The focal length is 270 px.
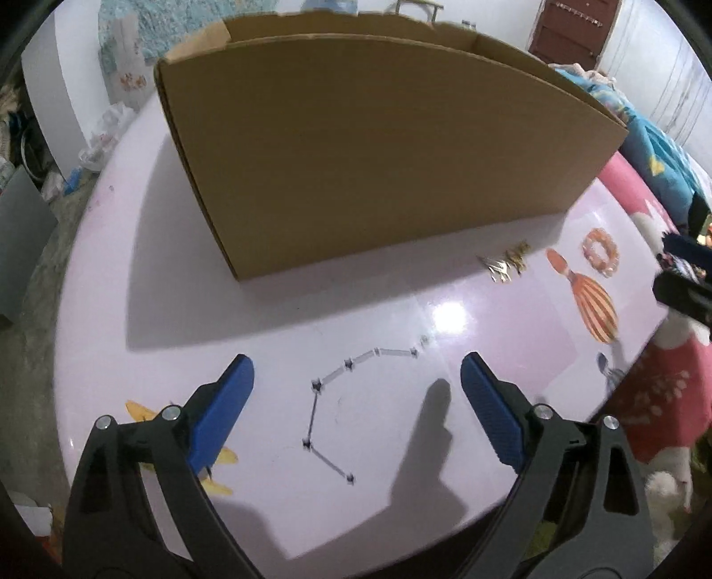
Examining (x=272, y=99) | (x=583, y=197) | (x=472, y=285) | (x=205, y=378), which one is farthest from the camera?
(x=583, y=197)

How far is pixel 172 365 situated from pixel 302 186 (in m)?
0.105

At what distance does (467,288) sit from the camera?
0.491ft

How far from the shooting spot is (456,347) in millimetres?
131

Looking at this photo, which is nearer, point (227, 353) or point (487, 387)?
point (487, 387)

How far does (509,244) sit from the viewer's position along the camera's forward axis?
0.172 m

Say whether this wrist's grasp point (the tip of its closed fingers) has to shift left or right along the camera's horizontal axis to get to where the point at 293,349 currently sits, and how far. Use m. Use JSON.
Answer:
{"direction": "left", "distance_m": 0.030}

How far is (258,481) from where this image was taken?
89mm

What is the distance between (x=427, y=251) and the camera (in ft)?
0.522

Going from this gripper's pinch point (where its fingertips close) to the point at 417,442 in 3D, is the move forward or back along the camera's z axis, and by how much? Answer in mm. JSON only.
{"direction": "back", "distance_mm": 24}

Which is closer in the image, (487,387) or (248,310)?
(487,387)

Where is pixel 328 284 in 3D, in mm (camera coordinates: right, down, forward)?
(-15, 0, 141)

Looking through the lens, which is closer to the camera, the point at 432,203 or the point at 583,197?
the point at 432,203

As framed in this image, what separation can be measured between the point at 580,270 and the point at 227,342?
256mm

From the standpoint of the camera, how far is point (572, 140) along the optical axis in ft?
0.357

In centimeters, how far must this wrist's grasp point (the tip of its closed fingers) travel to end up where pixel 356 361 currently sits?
0.8

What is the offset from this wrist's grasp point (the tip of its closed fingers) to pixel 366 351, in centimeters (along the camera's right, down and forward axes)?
(0.4, -0.3, -0.5)

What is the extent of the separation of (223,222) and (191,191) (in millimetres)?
105

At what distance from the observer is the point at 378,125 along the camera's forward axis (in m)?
0.081

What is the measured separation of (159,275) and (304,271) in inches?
3.50

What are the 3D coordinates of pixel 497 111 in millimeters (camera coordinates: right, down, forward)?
(56, -69, 83)

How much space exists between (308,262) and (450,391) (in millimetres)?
98

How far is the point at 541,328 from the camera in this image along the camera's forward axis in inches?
5.59

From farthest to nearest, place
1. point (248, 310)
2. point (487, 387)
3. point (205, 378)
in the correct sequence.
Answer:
point (248, 310)
point (205, 378)
point (487, 387)

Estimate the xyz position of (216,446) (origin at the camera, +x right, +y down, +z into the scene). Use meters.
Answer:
(-0.047, 0.055, 0.071)

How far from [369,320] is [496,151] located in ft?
0.341

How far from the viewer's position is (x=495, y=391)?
8.1 centimetres
